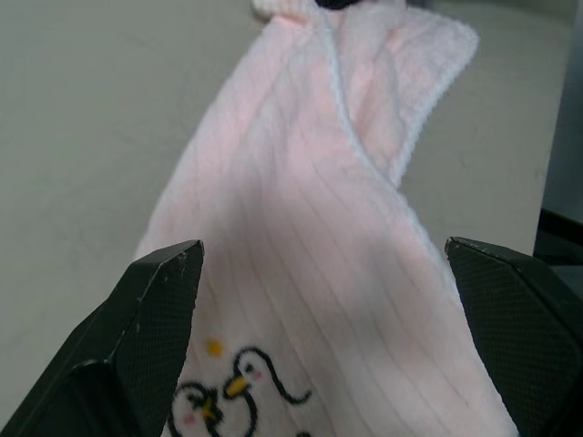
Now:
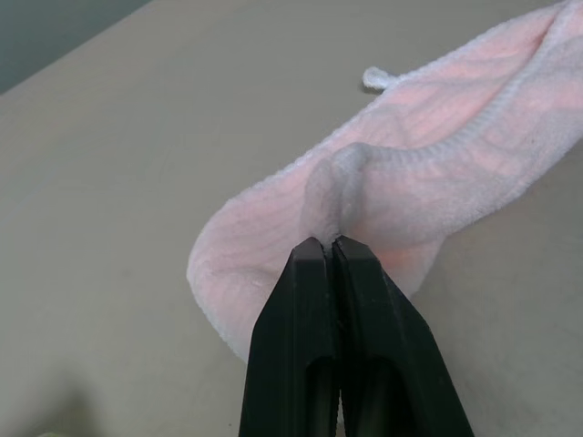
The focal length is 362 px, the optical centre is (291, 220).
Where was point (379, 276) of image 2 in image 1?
on the gripper
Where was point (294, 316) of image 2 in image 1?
on the gripper
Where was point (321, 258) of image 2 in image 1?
on the gripper
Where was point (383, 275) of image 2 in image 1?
on the gripper
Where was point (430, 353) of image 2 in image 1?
on the gripper
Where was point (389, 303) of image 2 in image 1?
on the gripper
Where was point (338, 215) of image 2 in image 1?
moved
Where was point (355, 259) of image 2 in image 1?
on the gripper
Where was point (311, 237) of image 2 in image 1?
moved
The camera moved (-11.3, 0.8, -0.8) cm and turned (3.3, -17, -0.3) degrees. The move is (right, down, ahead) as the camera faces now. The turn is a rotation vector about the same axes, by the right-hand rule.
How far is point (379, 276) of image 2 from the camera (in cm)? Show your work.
In image 1: it moves with the camera, so can't triangulate
Estimated depth ≈ 7.2 cm
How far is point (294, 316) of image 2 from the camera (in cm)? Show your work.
In image 1: it moves with the camera, so can't triangulate
Estimated depth ≈ 6.4 cm
